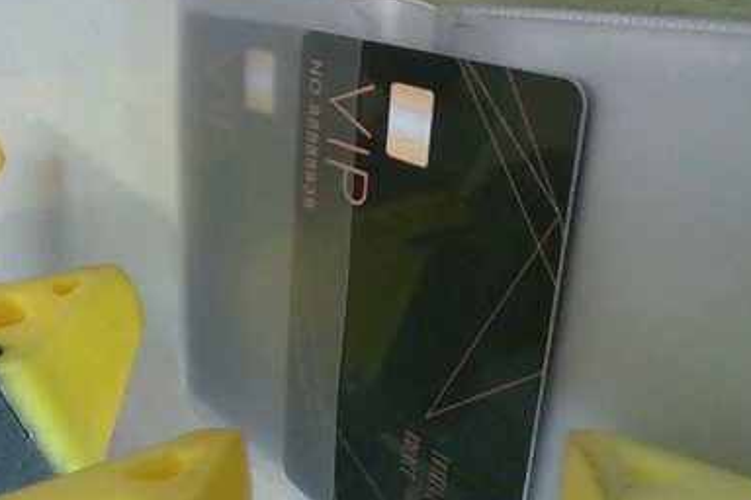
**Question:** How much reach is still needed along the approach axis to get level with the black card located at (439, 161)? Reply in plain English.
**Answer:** 3.7 cm in the pointing direction.

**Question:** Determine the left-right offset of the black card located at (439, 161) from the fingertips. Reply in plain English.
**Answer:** Looks like 0.5 cm right.

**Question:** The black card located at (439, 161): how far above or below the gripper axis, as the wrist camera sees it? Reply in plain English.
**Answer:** Jog 2.4 cm up.

